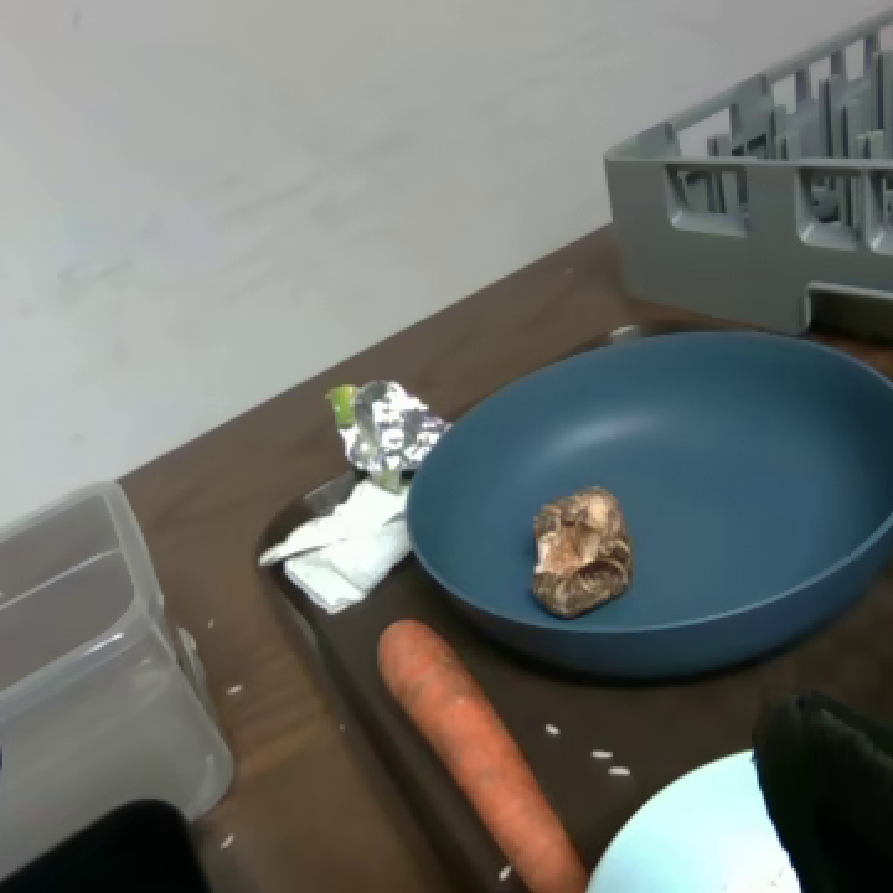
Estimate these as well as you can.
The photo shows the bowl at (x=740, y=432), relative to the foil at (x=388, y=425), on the right.
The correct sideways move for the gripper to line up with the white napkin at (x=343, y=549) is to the left.
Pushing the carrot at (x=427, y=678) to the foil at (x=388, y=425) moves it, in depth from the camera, farther
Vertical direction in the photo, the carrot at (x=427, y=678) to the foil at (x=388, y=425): up.
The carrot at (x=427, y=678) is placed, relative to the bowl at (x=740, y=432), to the left in this shot.
